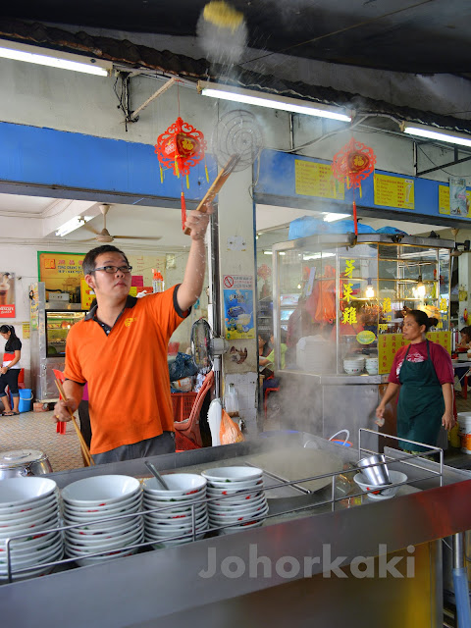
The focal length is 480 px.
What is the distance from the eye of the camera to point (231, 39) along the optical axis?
4.29 metres

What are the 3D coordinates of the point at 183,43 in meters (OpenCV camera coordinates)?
(-0.46, -2.43, 4.34)

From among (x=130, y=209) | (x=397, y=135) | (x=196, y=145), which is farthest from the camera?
(x=130, y=209)

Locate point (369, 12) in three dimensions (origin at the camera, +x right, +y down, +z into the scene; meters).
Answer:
(1.12, -2.52, 4.03)

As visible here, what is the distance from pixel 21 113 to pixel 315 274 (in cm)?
341

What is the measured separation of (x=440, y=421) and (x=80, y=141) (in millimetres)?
3701

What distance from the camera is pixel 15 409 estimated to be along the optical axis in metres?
9.20

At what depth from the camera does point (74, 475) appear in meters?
1.62

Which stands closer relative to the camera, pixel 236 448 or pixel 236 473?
pixel 236 473

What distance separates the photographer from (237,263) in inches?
180

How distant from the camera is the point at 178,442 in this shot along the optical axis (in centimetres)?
463

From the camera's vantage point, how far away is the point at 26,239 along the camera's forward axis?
33.4 ft

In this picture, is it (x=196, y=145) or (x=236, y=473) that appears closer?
(x=236, y=473)

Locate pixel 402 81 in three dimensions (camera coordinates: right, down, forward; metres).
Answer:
(1.91, -2.65, 5.51)

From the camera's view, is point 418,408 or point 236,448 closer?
point 236,448

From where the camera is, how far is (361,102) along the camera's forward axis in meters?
4.25

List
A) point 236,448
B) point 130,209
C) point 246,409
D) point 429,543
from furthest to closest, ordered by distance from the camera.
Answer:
point 130,209 > point 246,409 > point 236,448 > point 429,543

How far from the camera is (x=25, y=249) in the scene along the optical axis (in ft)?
33.7

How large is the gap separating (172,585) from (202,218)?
4.21 feet

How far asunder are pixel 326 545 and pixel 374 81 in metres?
5.29

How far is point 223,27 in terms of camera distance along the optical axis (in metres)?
4.26

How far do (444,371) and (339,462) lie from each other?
226 centimetres

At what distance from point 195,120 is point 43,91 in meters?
1.36
